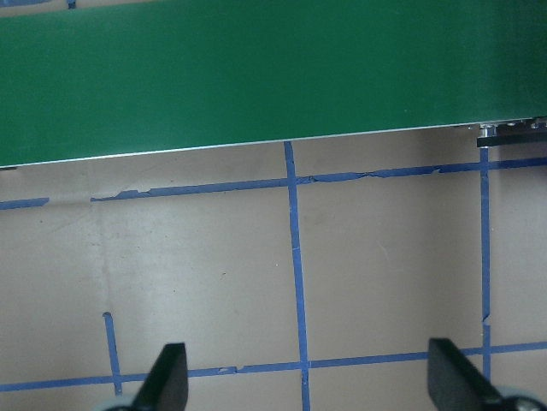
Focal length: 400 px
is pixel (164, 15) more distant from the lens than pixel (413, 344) no
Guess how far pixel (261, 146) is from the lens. 48.2 centimeters
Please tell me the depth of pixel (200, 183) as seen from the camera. 48.8 centimeters
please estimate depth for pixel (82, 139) 41.1 centimeters
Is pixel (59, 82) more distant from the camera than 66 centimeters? no
